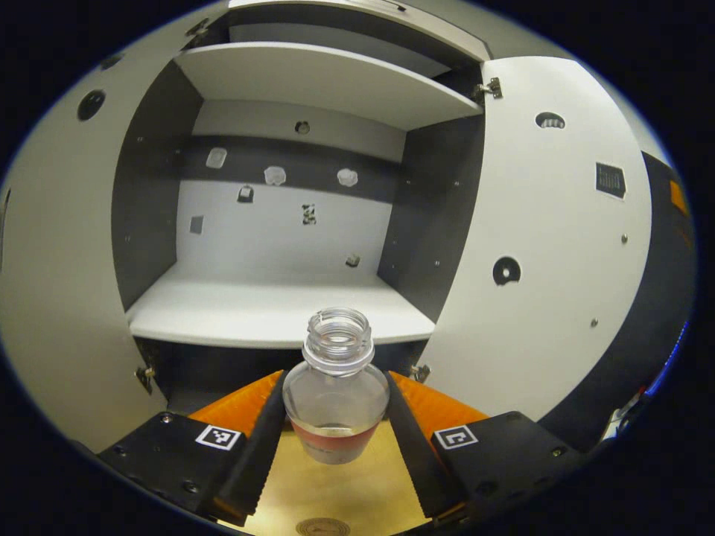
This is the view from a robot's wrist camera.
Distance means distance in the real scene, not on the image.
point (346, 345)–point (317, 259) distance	46.3 centimetres
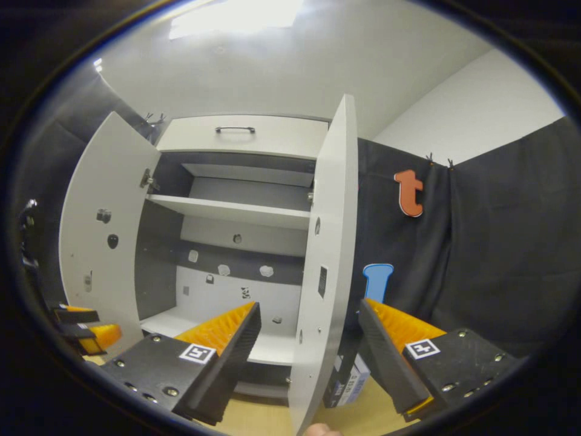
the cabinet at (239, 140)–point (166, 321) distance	71.1 centimetres
